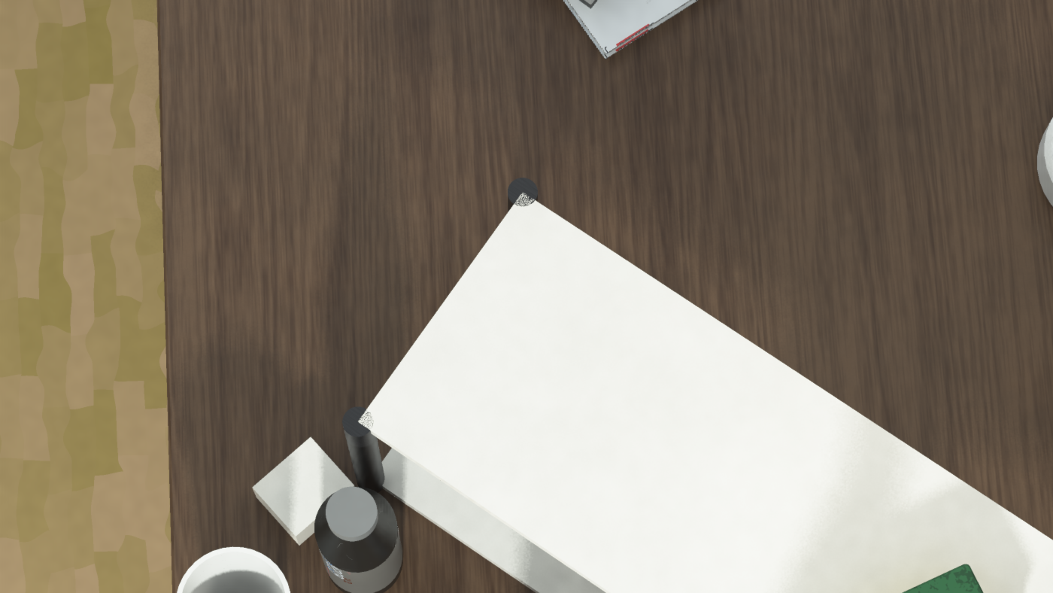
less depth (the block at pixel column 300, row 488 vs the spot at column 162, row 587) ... block at pixel column 300, row 488
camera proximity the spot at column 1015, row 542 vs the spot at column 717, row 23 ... spot at column 1015, row 542
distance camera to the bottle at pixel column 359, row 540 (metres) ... 1.72
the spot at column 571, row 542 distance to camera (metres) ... 1.68
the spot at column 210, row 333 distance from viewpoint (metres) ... 1.89
